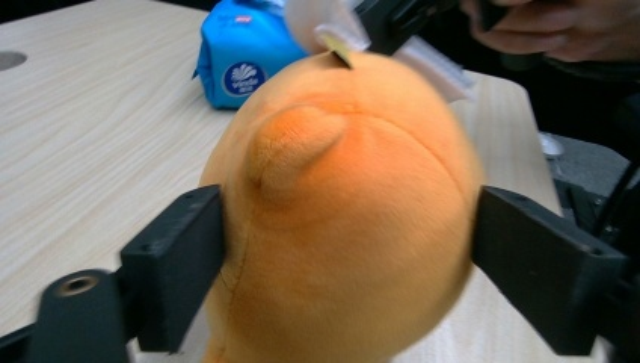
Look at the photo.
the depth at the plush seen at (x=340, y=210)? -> The plush seen at (x=340, y=210) sits about 3.1 inches away.
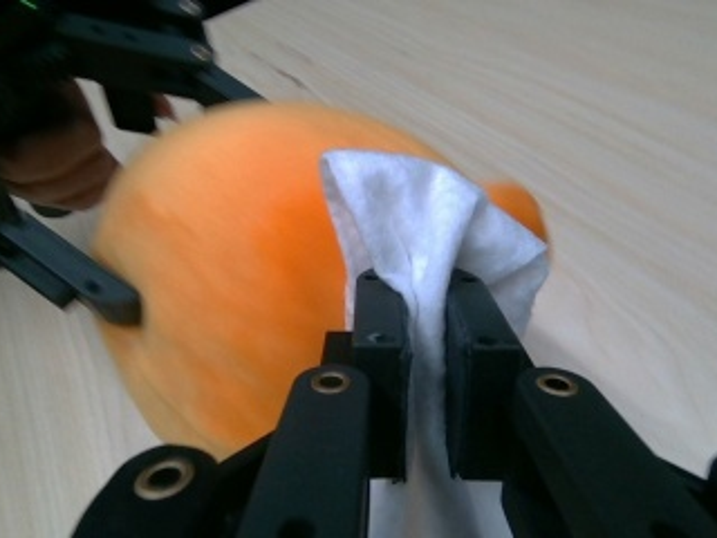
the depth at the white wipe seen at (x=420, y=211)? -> The white wipe seen at (x=420, y=211) sits about 4.0 inches away.
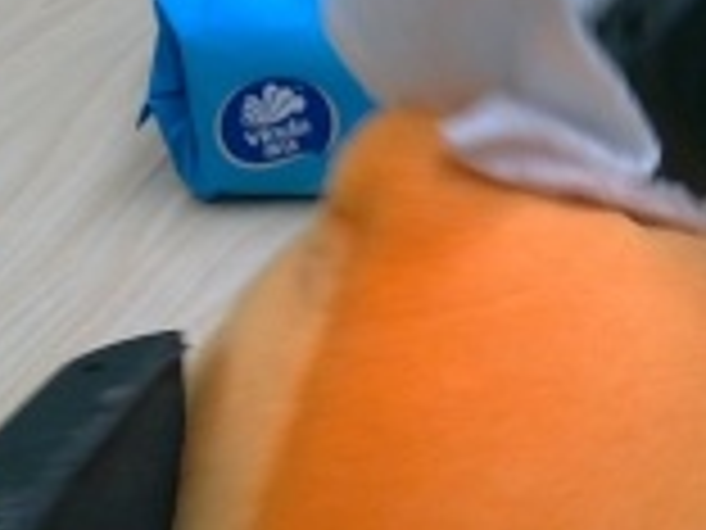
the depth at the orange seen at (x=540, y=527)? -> The orange seen at (x=540, y=527) sits about 3.1 inches away.
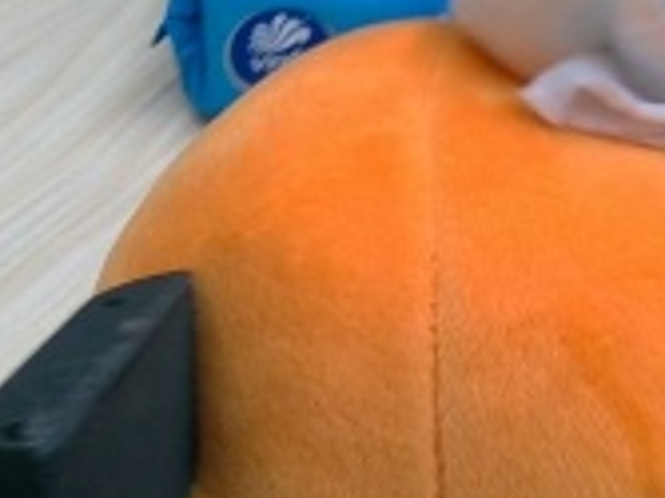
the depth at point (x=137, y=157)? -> Point (x=137, y=157) sits about 11.7 inches away.
